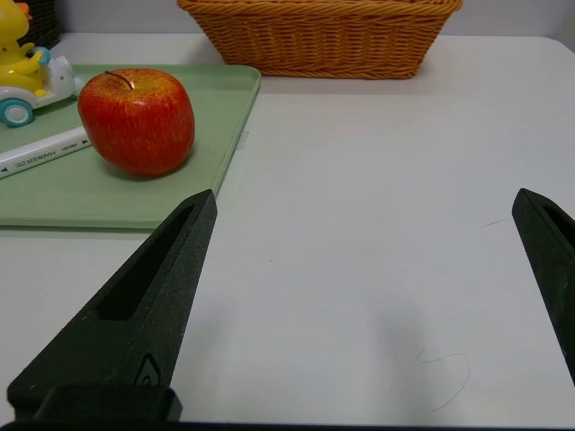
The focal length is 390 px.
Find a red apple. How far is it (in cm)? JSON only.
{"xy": [135, 111], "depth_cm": 26.2}
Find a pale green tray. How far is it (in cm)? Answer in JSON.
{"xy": [69, 194], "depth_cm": 29.3}
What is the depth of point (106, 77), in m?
0.281
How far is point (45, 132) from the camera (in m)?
0.361
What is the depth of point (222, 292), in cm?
22.8
